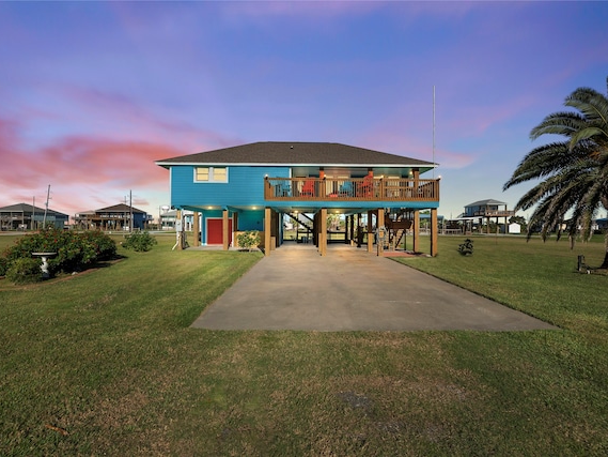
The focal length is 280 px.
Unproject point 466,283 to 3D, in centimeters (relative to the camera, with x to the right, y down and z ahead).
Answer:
(484, 163, 848)

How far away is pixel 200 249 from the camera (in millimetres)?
19411

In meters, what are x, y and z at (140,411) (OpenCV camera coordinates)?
(-1.57, 1.76, 2.72)

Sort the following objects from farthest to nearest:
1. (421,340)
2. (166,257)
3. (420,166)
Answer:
(420,166)
(166,257)
(421,340)

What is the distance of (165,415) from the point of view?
2664mm

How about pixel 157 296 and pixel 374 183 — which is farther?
pixel 374 183

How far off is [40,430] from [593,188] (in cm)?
1496

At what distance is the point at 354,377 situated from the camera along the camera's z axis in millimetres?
3345

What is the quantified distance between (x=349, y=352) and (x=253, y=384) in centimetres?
145

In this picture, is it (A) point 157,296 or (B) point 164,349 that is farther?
(A) point 157,296

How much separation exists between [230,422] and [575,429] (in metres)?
3.09

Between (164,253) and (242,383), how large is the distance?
54.1 ft

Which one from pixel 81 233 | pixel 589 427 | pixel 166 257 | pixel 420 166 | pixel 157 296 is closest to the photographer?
pixel 589 427

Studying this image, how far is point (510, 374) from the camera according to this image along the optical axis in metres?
3.47

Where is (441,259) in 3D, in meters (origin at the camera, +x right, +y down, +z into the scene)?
(7.10, 1.60, 14.67)

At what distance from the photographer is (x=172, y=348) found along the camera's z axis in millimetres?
4071

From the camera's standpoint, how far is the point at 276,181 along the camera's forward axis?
62.7 feet

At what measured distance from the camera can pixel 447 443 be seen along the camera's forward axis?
2.35m

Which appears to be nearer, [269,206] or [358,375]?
[358,375]

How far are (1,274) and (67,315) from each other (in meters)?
6.11

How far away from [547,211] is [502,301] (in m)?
7.50

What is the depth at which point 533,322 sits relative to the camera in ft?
17.2

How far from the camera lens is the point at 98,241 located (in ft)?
41.4
